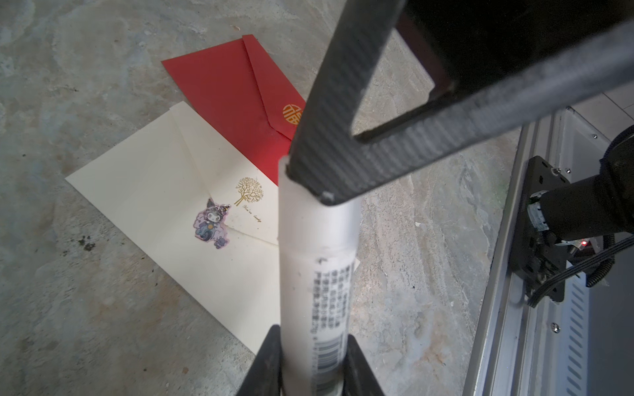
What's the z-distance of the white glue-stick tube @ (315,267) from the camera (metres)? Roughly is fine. approximately 0.07 metres
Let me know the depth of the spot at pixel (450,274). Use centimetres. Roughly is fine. approximately 24 centimetres
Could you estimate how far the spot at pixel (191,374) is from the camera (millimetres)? approximately 155 millimetres
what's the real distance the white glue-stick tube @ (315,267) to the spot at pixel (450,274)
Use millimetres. approximately 242 millimetres
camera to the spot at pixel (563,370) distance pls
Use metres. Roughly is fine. approximately 0.24 metres
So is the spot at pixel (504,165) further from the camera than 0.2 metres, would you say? yes
